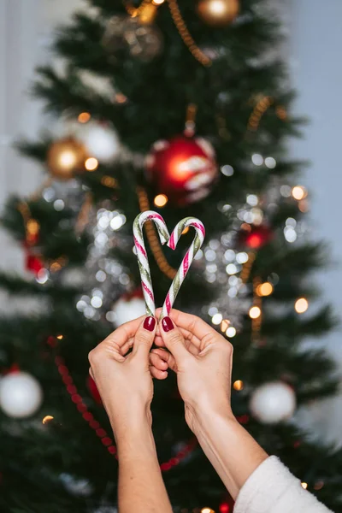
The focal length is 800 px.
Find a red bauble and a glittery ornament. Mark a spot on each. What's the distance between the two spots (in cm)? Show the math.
Red bauble: at (182, 168), depth ≈ 112.4 cm
Glittery ornament: at (132, 38), depth ≈ 117.2 cm
Gap across the image ≈ 21.0 cm
Depth gap = 117.2 − 112.4 = 4.8 cm
Distance = √(gap across the image² + depth gap²) = √(21.0² + 4.8²) = 21.5 cm
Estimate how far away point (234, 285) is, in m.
1.226
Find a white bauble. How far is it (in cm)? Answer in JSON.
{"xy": [273, 403], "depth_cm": 116.7}
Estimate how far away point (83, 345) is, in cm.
117.9
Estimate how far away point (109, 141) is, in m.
1.178
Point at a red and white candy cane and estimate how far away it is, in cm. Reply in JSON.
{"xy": [144, 254], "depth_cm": 88.8}
